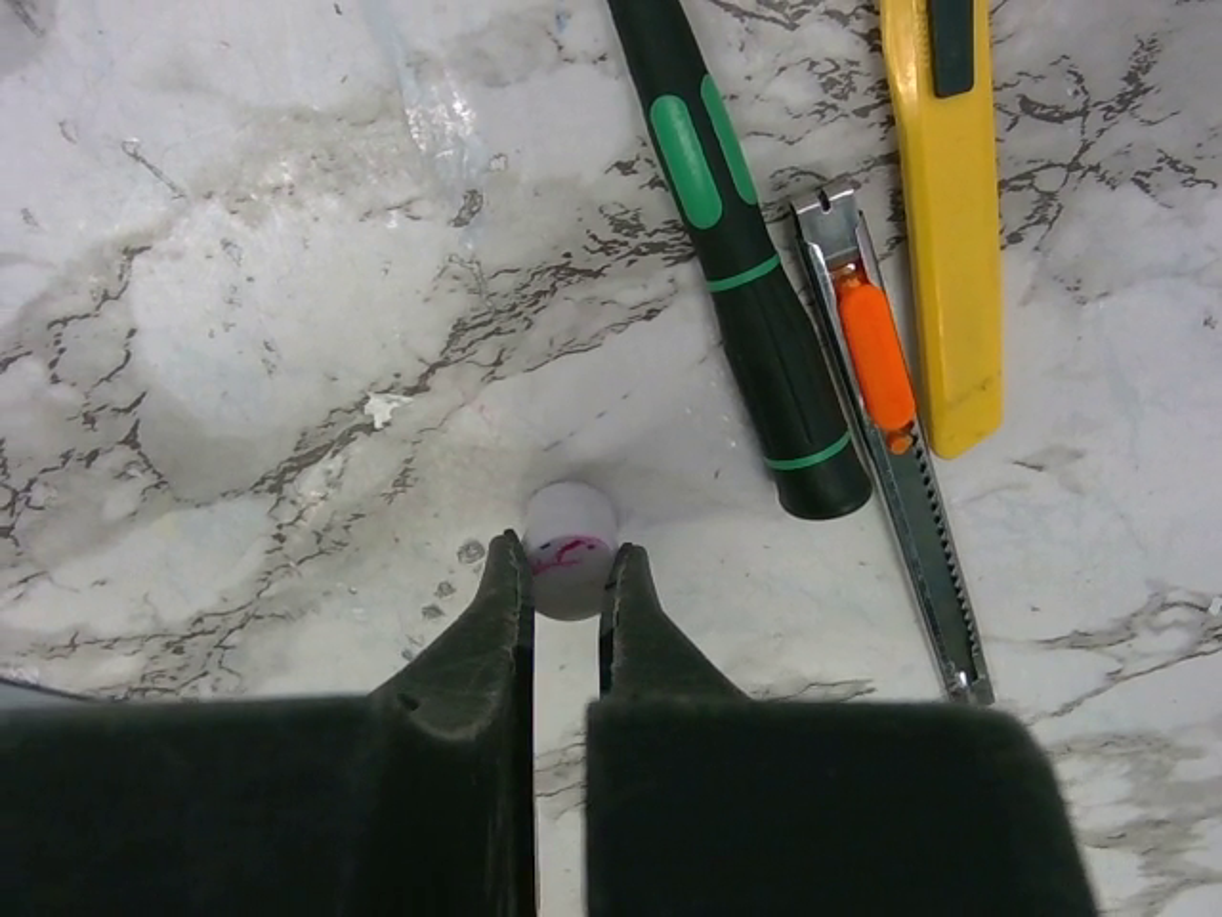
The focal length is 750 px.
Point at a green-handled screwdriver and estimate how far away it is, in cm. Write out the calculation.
Location: (770, 339)
Opposite edges: (702, 266), (770, 242)
Size in the image = sqrt((770 - 702)**2 + (266 - 242)**2) = 72 px
True size ~ 1.2 cm
Depth = focal length * true size / size in the image = 750 * 1.2 / 72 = 12.5 cm
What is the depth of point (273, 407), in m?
0.150
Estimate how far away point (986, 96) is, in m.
0.118
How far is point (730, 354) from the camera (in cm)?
13.6
